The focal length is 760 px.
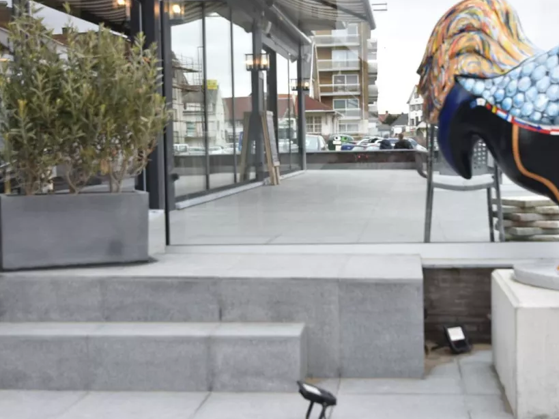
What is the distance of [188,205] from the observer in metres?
6.99

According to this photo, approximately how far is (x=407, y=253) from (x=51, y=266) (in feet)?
8.79

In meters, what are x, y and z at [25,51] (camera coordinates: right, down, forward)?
(-1.77, -1.10, 5.34)

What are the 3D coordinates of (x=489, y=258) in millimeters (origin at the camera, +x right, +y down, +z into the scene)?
(1565, 364, 5652)

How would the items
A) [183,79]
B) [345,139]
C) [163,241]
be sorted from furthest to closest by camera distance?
1. [345,139]
2. [183,79]
3. [163,241]

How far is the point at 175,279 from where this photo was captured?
16.8 ft

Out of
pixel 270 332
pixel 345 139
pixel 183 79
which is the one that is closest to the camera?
pixel 270 332

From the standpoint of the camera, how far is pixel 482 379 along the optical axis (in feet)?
15.8

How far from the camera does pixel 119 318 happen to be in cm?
515

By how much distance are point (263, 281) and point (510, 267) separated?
1825 millimetres

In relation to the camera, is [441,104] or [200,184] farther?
[200,184]

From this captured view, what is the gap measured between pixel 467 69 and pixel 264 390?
2.48m

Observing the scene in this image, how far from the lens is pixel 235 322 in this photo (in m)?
5.04

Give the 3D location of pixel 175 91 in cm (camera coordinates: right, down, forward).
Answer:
(-114, -129, 832)

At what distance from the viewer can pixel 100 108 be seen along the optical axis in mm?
5239

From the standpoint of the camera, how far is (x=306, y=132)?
10711 millimetres

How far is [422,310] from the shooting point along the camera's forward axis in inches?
195

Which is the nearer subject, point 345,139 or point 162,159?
point 162,159

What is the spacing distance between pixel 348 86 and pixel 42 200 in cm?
334

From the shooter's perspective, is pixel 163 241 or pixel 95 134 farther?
pixel 163 241

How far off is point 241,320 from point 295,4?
310 centimetres

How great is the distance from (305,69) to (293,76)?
0.92 metres

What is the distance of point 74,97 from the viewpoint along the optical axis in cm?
522
